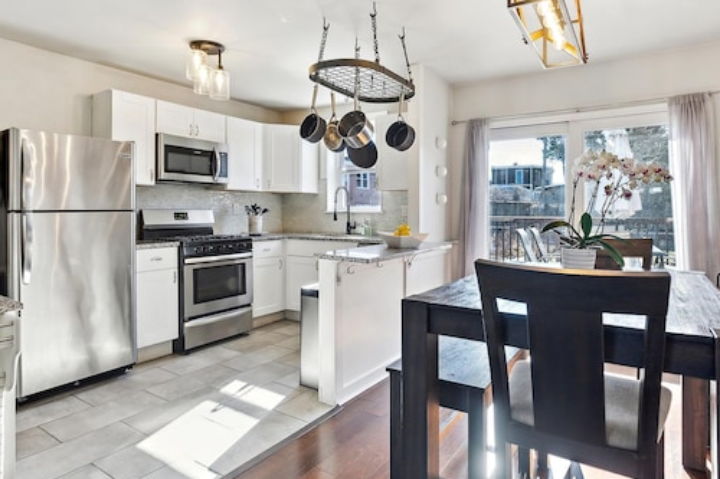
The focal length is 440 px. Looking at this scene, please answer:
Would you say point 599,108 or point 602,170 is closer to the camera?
point 602,170

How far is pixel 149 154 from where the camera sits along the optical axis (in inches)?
151

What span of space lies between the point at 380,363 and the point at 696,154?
2885 millimetres

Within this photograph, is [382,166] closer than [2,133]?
No

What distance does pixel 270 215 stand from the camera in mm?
5469

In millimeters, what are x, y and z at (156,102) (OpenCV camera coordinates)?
(-1845, -1243, 3858)

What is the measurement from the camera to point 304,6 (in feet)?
8.91

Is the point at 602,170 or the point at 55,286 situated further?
the point at 55,286

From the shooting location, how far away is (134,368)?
3.46m

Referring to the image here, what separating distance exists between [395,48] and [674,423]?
3150 mm

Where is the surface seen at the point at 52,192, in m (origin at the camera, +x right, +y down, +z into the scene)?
(-2.04, -0.32, 2.85)

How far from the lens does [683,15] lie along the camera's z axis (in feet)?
9.45

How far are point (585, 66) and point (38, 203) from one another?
4415 millimetres

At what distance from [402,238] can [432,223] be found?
2.99ft

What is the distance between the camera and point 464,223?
4.39 meters

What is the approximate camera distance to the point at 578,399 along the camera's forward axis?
3.79ft

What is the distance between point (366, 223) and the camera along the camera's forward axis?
4984 mm

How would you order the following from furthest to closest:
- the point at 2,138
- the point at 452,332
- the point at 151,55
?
the point at 151,55 → the point at 2,138 → the point at 452,332

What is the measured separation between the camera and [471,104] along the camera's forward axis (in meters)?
4.41

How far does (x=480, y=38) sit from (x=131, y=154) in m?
2.79

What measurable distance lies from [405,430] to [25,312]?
2.62m

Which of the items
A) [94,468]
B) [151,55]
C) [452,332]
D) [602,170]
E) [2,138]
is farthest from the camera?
[151,55]

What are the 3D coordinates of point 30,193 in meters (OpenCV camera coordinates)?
(-2.10, -0.30, 2.74)
